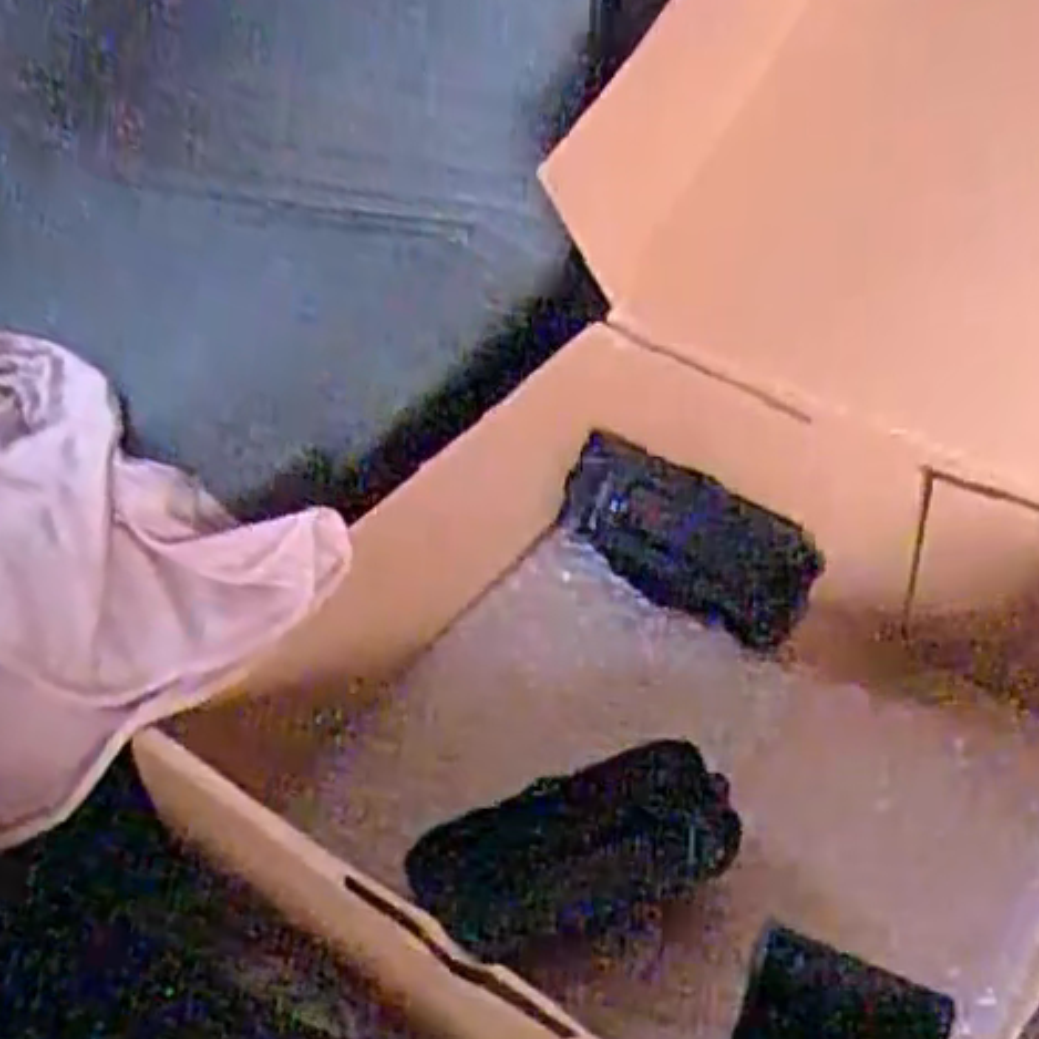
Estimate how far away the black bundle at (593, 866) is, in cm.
46.7
